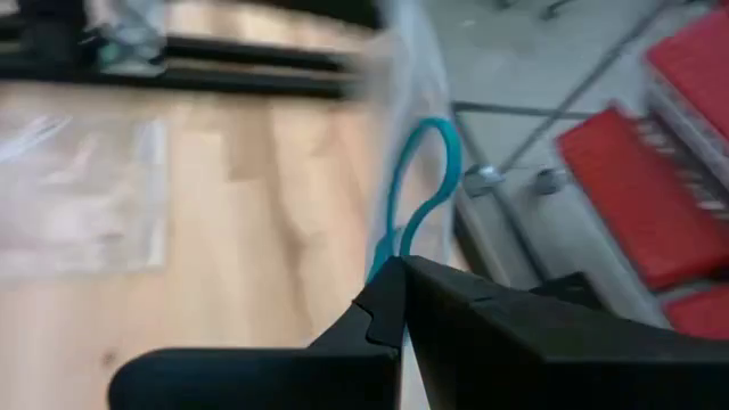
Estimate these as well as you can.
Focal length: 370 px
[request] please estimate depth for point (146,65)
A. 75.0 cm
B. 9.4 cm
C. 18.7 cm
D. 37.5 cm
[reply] D.
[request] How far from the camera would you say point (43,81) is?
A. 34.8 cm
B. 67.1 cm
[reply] A.
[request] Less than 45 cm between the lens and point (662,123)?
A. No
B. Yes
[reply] A.
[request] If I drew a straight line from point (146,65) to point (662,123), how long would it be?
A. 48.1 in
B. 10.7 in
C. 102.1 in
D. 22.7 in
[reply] A.
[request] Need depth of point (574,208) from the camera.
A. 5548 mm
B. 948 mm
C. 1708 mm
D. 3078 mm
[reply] C.
